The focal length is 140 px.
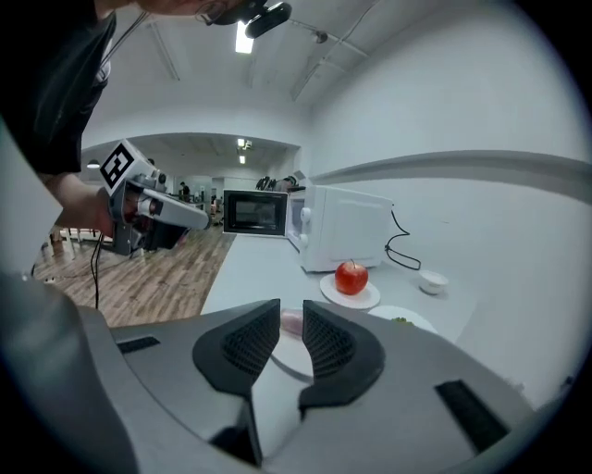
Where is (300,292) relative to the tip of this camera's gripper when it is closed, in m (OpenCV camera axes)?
(0.022, 0.092, 0.221)

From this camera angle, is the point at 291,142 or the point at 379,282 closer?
the point at 379,282

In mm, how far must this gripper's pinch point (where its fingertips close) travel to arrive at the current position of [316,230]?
274

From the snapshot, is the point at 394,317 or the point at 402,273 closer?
the point at 394,317

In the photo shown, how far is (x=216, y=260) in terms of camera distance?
2.021 meters

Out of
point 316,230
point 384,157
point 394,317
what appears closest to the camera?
point 394,317

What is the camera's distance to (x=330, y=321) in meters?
0.075

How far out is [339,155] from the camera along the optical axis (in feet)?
5.920

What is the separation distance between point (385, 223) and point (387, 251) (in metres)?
0.343

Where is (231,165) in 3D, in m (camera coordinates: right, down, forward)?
(-2.395, -2.608, 4.819)

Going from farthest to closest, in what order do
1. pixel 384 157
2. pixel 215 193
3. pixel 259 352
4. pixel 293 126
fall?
1. pixel 215 193
2. pixel 293 126
3. pixel 384 157
4. pixel 259 352

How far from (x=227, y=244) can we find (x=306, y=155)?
2532 millimetres

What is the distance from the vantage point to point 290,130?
8.300 ft

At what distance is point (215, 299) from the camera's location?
25.7cm

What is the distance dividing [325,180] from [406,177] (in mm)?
1524

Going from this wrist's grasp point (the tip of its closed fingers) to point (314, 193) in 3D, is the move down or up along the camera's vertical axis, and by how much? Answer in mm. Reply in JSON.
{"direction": "up", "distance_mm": 155}

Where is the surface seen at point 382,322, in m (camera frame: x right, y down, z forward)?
(0.049, 0.050, 0.062)

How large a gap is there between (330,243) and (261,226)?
1.603 feet

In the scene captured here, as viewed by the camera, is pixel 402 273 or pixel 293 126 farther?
pixel 293 126

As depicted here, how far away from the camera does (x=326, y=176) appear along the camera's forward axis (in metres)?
2.320

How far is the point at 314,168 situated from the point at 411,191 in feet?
6.117

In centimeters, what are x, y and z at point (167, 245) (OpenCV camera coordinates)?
(-21.9, 2.2, 19.4)

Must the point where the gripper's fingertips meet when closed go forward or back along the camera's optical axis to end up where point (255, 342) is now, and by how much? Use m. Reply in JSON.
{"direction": "back", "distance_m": 0.031}

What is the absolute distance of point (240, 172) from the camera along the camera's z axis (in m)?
4.983

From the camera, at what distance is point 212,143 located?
434.5 centimetres

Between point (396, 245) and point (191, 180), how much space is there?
6400 mm

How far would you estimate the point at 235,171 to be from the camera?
493.0cm
